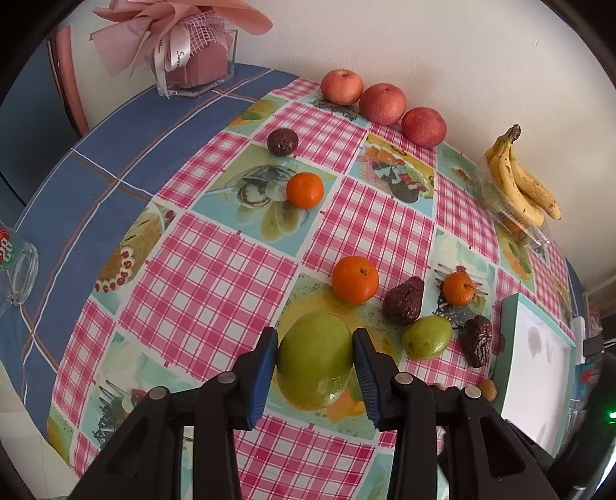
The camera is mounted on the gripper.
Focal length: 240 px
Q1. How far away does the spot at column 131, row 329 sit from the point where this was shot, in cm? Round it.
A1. 15 cm

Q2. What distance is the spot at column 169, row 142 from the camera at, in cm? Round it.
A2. 23 cm

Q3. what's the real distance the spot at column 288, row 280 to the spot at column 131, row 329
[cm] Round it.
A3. 14 cm

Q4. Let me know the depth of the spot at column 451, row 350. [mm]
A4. 201 mm

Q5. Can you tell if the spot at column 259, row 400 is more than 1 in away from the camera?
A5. yes

